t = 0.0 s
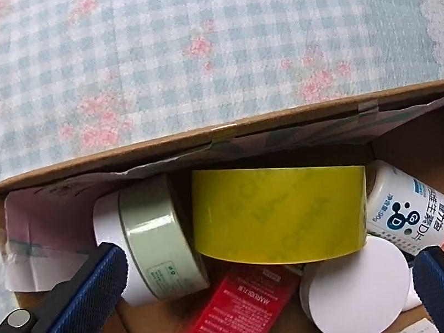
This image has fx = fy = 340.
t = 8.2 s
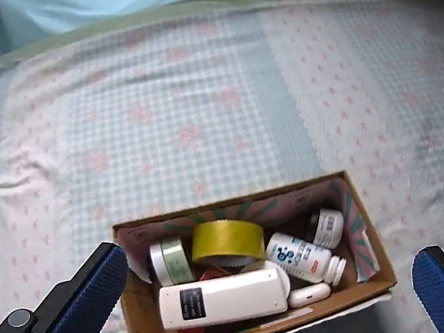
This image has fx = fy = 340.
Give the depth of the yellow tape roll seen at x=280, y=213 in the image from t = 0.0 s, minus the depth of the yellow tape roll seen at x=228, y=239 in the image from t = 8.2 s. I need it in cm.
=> -26.4
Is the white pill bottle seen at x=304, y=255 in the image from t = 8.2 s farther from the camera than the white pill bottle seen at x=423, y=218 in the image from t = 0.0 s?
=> yes
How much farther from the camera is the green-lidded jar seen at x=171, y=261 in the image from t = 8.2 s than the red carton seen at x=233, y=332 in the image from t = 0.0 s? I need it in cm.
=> 23.0
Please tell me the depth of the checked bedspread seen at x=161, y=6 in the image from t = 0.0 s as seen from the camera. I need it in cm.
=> 21.8
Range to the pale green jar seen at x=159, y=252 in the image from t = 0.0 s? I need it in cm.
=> 14.7
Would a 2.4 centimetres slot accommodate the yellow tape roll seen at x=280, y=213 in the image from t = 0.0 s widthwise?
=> no
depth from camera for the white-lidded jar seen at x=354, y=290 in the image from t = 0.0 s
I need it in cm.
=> 18.4
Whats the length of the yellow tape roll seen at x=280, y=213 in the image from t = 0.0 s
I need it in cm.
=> 8.6
